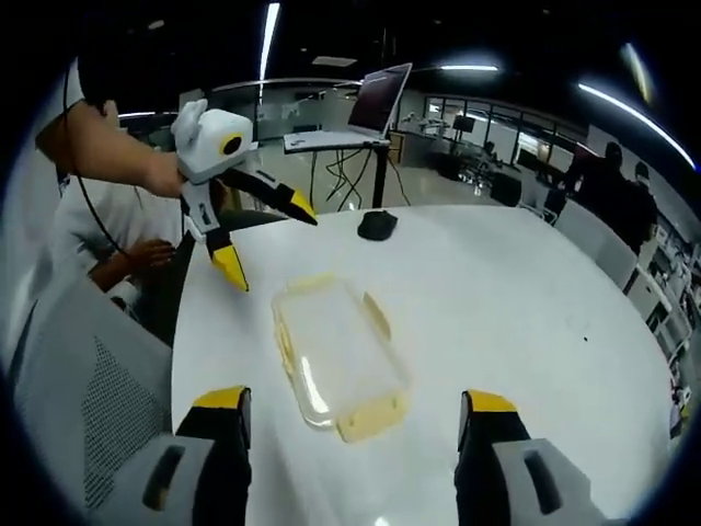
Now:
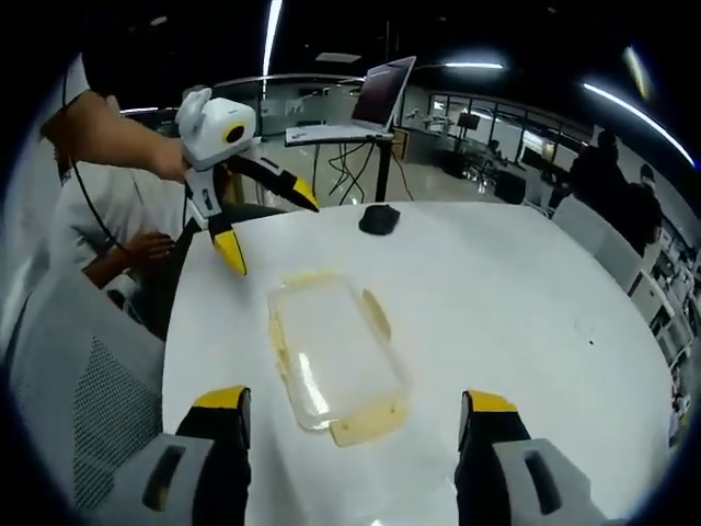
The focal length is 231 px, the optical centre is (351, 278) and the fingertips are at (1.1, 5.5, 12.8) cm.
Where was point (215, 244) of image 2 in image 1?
[214, 261]
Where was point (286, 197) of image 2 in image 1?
[284, 211]
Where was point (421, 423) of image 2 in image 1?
[422, 418]
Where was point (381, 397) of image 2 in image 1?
[382, 395]
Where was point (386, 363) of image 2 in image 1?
[386, 362]
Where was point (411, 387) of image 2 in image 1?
[411, 384]
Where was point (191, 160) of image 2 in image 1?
[187, 173]
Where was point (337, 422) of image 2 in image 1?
[344, 418]
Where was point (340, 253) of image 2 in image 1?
[339, 259]
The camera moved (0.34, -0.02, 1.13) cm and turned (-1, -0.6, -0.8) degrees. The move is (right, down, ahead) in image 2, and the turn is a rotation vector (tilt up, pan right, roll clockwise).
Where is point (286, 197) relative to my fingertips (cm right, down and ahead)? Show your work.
Match in image 1: (284, 211)
Lens distortion: small
Corrected for the turn = (284, 211) rotated by (1, 0.6, 0.8) degrees = (287, 206)
Parallax in y = 206 − 197 = 9 px, too small to triangulate
Depth by eye ≈ 26.8 cm
Right of the camera ≈ -8.2 cm
Down from the camera ≈ -10.1 cm
Offset = (right, down, depth) − fingertips = (-8.2, -10.1, 26.8) − (1.1, 5.5, 12.8) = (-9.3, -15.6, 14.0) cm
If I closed now, would that point be between the fingertips? no
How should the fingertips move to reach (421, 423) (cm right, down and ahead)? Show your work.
Match in image 1: (422, 418)
Lens distortion: too large to triangulate
Depth by eye ≈ 16.8 cm
Right of the camera ≈ 6.1 cm
Down from the camera ≈ 12.8 cm
Offset = (right, down, depth) − fingertips = (6.1, 12.8, 16.8) − (1.1, 5.5, 12.8) = (5.0, 7.3, 4.0) cm
If I closed now, would that point be between the fingertips? no
